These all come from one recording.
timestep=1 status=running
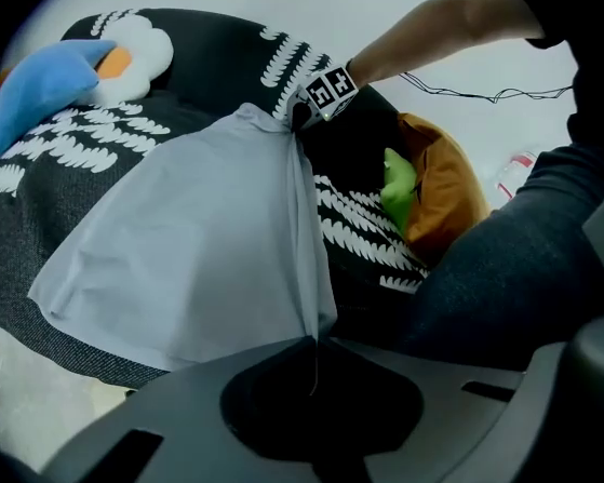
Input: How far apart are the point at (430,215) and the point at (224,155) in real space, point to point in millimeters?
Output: ~330 millimeters
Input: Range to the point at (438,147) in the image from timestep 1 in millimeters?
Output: The point at (438,147) in the image from timestep 1 sits about 245 millimeters away.
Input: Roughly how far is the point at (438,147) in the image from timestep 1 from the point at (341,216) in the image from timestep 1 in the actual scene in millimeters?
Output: I'd say 255 millimeters.
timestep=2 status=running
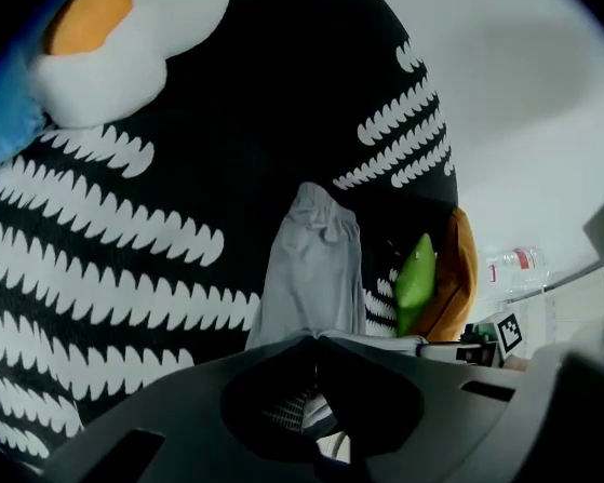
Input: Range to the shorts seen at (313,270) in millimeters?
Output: The shorts seen at (313,270) sits about 262 millimeters away.
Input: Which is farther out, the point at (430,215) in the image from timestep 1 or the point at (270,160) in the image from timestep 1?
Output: The point at (270,160) in the image from timestep 1, by depth.
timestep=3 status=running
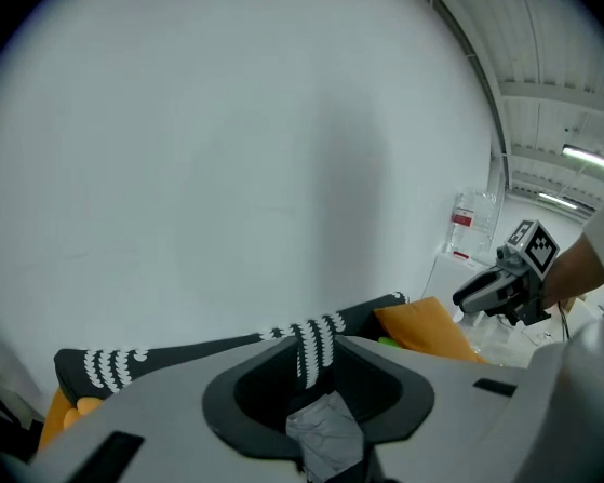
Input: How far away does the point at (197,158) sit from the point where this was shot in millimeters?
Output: It's about 311 millimeters away.
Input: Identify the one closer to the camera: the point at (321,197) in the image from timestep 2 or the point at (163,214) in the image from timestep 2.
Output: I'd say the point at (163,214) in the image from timestep 2.
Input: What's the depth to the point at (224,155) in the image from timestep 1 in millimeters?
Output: It's 230 millimeters away.
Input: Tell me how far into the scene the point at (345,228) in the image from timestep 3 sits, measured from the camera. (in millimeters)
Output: About 526 millimeters from the camera.
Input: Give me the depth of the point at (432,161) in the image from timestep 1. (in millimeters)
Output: 243 millimeters.
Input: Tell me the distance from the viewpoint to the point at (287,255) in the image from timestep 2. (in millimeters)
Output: About 237 millimeters from the camera.
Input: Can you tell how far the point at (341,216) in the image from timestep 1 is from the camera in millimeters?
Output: It's about 270 millimeters away.
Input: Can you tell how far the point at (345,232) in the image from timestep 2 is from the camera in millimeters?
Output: Its depth is about 332 millimeters.
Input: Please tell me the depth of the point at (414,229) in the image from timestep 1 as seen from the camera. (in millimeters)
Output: 220 millimeters, roughly.
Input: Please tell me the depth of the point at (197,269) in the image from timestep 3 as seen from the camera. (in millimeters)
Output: The point at (197,269) in the image from timestep 3 sits about 369 millimeters away.
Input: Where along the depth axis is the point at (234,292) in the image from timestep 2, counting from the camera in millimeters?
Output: Approximately 187 millimeters.
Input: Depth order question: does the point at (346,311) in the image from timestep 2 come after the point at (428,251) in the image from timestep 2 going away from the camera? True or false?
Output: false
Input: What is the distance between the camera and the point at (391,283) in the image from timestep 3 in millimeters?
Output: 742 millimeters.
